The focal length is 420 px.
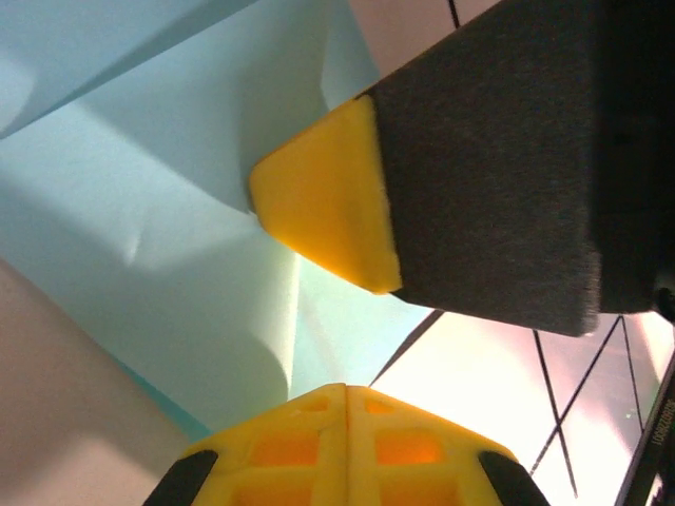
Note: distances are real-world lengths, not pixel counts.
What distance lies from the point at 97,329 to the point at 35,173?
1.15 inches

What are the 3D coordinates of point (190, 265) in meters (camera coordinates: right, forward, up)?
(-0.030, 0.087, -0.002)

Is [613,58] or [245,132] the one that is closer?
[613,58]

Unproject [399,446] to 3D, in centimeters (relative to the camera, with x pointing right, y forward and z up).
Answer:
(1.1, 7.3, -3.3)

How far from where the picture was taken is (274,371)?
0.10 meters

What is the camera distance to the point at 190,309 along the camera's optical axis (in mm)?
87

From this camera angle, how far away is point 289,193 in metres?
0.08

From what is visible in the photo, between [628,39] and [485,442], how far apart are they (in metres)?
0.07

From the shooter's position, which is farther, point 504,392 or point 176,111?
point 504,392

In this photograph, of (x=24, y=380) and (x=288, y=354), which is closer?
(x=24, y=380)

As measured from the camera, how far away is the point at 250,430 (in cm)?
7.1

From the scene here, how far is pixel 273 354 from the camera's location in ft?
0.33

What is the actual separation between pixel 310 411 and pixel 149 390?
1.28 inches

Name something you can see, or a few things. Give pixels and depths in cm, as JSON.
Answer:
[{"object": "grey block", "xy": [496, 170], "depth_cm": 6.3}, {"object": "sheet", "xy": [159, 211], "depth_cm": 8.3}]

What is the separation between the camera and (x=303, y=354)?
10.5 cm

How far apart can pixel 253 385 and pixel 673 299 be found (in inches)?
3.40

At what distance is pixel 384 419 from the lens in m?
0.07

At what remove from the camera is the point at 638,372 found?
0.915ft
